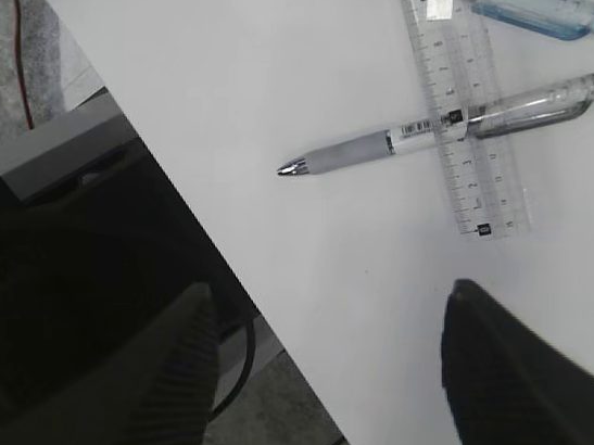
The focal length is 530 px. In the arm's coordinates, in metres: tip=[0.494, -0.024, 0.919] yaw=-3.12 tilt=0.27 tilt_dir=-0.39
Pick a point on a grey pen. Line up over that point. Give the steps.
Grey pen: pixel (439, 128)
Where the gripper would land: (389, 158)
Offset right in the image ≈ 0.020 m
Offset up in the image ≈ 0.014 m
Image right, in the arm's axes = (cos(yaw), sin(yaw)) = (cos(-3.12), sin(-3.12)) = (-1.000, -0.022)
Image up, in the arm's axes = (-sin(yaw), cos(yaw)) = (0.022, -1.000)
Move = offset right · image right + offset up · image up = 0.020 · (-1.000, -0.022) + 0.014 · (0.022, -1.000) = (-0.020, -0.014) m
New position = tip + move = (0.494, -0.024) + (-0.020, -0.014) = (0.474, -0.038) m
Distance to move = √((-0.020)² + (-0.014)²) = 0.024 m
Lined up to begin with (within 0.02 m)? 0.024 ≥ 0.02, so no
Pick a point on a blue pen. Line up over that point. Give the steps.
Blue pen: pixel (547, 10)
Where the gripper would land: (389, 158)
Offset right in the image ≈ 0.058 m
Offset up in the image ≈ 0.061 m
Image right, in the arm's axes = (cos(yaw), sin(yaw)) = (cos(-3.12), sin(-3.12)) = (-1.000, -0.022)
Image up, in the arm's axes = (-sin(yaw), cos(yaw)) = (0.022, -1.000)
Move = offset right · image right + offset up · image up = 0.058 · (-1.000, -0.022) + 0.061 · (0.022, -1.000) = (-0.057, -0.062) m
New position = tip + move = (0.494, -0.024) + (-0.057, -0.062) = (0.437, -0.086) m
Distance to move = √((-0.057)² + (-0.062)²) = 0.084 m
Lined up to begin with (within 0.02 m)? 0.084 ≥ 0.02, so no
